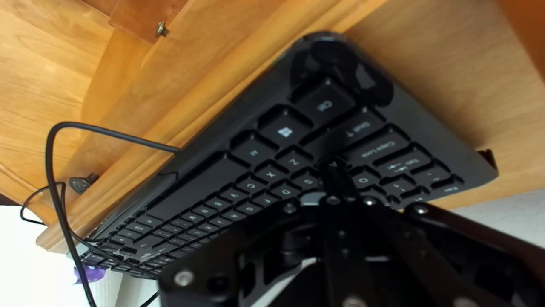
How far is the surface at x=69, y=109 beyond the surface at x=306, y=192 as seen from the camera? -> 28.7 cm
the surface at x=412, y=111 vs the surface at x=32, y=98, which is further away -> the surface at x=32, y=98
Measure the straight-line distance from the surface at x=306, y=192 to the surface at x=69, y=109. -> 45.1 cm
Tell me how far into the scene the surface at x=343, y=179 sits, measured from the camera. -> 14.9 cm
